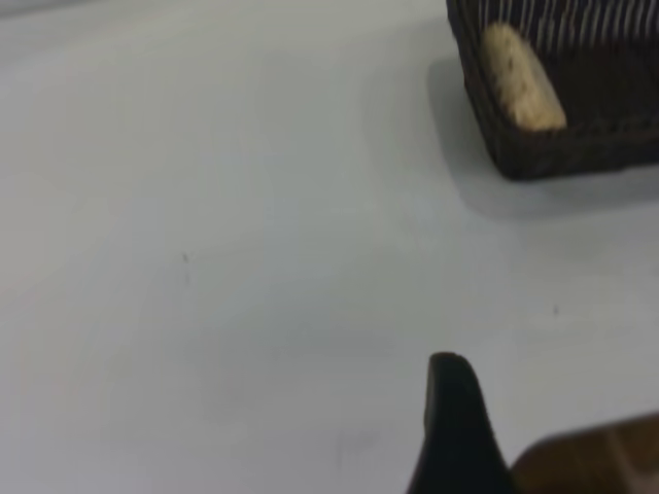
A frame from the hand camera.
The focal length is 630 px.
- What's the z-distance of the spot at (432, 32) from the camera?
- Its depth is about 25.5 inches.
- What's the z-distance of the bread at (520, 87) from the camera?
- Its depth is about 19.3 inches.
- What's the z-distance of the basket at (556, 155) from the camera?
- Its depth is about 18.7 inches.
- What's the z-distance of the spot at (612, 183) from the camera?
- Its depth is about 21.3 inches.
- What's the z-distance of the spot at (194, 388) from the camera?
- Its depth is about 18.6 inches.
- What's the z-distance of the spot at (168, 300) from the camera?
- Its depth is about 20.1 inches.
